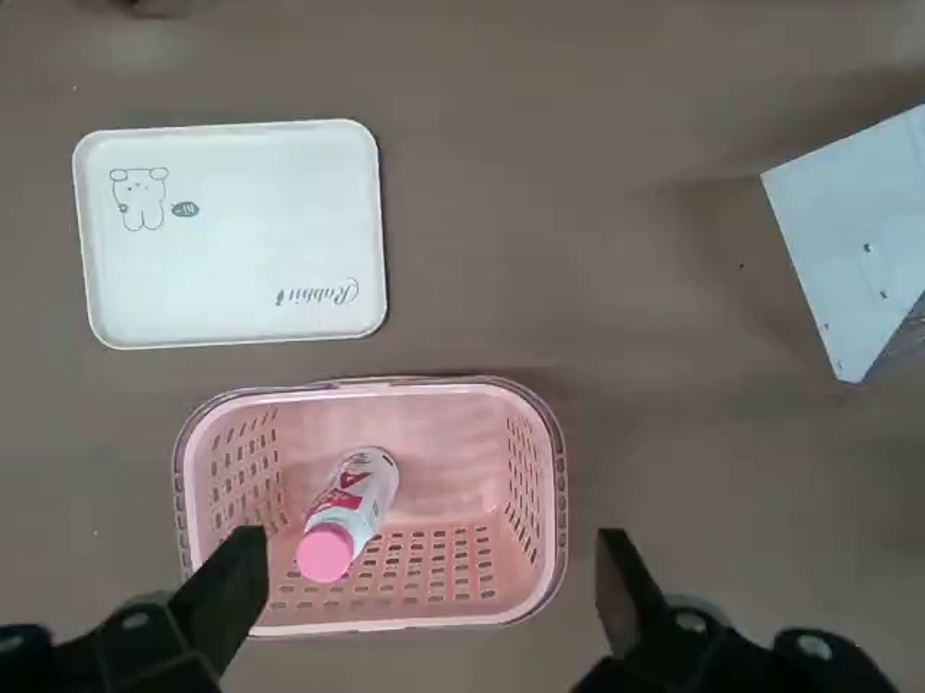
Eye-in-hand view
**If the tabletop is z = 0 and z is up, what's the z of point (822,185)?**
Around 8.2 centimetres.

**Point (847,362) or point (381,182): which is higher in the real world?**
Point (847,362).

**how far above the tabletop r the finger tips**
Around 43.8 centimetres.

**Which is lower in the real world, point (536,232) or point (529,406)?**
Point (536,232).

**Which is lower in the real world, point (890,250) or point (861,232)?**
Point (861,232).

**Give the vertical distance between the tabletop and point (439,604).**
Around 14.7 centimetres.

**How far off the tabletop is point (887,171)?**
Around 15.6 centimetres.

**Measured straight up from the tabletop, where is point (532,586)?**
Around 16.3 centimetres.

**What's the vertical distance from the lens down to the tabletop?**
Around 59.0 centimetres.

